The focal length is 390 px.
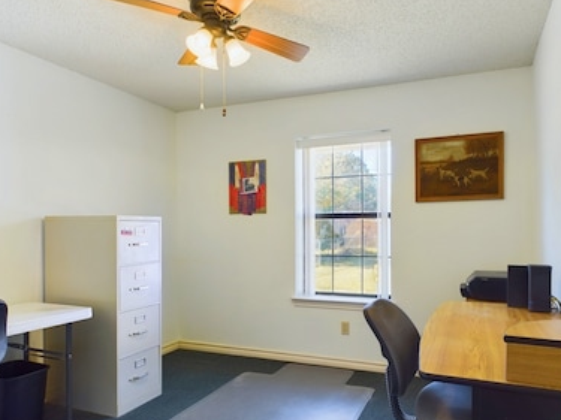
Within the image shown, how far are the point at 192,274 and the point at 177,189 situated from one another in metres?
0.88

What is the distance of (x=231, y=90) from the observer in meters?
3.48

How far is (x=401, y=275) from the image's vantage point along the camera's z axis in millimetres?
3085

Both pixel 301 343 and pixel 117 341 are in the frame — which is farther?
pixel 301 343

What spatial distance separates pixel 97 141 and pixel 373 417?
2.96 metres

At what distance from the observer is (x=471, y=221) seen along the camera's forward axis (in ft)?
9.32

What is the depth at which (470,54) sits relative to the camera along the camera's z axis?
2.56 metres

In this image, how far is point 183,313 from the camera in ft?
13.4

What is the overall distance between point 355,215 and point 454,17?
1778mm

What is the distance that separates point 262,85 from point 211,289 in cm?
199

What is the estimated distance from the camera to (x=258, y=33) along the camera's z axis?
6.63 ft

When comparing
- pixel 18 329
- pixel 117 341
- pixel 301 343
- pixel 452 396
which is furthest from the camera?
pixel 301 343

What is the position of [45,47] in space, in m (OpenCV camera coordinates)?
(-1.50, -1.06, 2.87)

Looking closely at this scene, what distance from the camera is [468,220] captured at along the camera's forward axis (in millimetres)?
2852

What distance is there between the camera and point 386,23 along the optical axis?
2.24 metres

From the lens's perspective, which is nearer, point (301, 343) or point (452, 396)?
point (452, 396)

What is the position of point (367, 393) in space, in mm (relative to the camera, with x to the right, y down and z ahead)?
(647, 1341, 2681)

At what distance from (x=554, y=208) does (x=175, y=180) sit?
3400 millimetres

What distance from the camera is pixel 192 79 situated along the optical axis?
3.28m

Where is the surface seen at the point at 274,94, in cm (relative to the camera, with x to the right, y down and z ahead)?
(-1, -103, 356)

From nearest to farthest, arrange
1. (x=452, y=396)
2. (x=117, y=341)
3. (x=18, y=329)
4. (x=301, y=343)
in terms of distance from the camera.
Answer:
(x=452, y=396) < (x=18, y=329) < (x=117, y=341) < (x=301, y=343)

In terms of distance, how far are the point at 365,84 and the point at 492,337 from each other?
2.38 meters
